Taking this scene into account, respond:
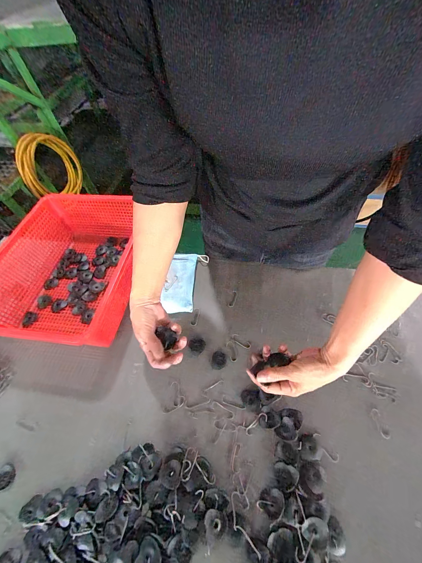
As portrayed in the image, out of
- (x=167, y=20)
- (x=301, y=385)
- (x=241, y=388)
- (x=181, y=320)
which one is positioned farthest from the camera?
(x=181, y=320)

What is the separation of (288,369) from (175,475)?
24.7 centimetres

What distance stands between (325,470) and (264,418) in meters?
0.110

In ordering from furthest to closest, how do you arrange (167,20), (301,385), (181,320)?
(181,320) → (301,385) → (167,20)

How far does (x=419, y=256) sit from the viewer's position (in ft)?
0.802

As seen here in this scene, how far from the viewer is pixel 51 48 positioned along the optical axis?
54.94 inches

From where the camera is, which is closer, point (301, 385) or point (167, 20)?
point (167, 20)

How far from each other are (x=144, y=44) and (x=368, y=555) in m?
0.681

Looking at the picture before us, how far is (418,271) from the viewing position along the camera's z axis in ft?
0.818

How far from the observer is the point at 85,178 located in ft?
5.538

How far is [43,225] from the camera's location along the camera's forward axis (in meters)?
0.625

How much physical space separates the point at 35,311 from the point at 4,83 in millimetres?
1298

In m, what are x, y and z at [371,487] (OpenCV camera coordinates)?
(0.241, 0.310, 0.350)

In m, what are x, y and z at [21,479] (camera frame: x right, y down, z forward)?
(-0.314, 0.328, 0.385)

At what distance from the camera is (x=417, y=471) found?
35.6cm

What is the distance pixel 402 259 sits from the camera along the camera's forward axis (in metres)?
0.256

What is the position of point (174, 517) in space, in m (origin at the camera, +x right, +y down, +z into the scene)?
(-0.053, 0.343, 0.338)

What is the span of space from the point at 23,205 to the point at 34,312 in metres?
1.024

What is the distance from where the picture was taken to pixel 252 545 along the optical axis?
32.4 centimetres

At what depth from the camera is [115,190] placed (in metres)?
1.942

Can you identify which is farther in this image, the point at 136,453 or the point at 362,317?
the point at 136,453

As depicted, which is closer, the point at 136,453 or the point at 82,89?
the point at 136,453

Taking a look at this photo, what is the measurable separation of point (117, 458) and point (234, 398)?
219 millimetres
